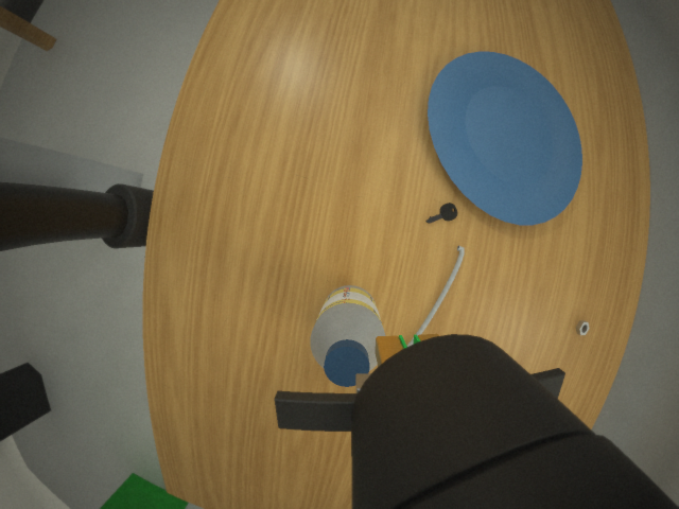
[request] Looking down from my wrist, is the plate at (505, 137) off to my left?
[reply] nope
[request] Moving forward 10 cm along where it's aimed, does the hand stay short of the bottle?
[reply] nope
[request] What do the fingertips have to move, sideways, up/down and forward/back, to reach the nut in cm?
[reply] The move is 31.6 cm right, 7.9 cm down and 16.1 cm forward.
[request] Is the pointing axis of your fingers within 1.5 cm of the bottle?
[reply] nope
